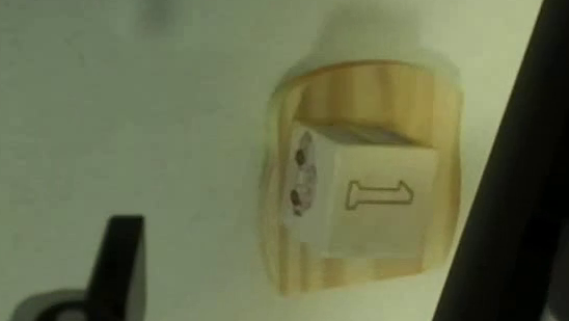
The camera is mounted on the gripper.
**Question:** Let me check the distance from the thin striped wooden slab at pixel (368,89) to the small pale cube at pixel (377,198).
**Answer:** about 41 millimetres

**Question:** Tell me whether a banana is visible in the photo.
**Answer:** No, there's no banana.

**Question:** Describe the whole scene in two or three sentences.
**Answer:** A pale cube marked with an outlined number 1 sits on a light wooden piece with rounded corners and visible grain, on a plain pale surface. Another face of the cube has a small dark and pinkish picture on it. Dark parts, probably of the gripper, show at the lower left and along the right edge, and the image is dim and slightly blurry.

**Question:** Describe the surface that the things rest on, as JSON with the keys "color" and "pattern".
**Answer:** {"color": "pale greenish white", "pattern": "plain"}

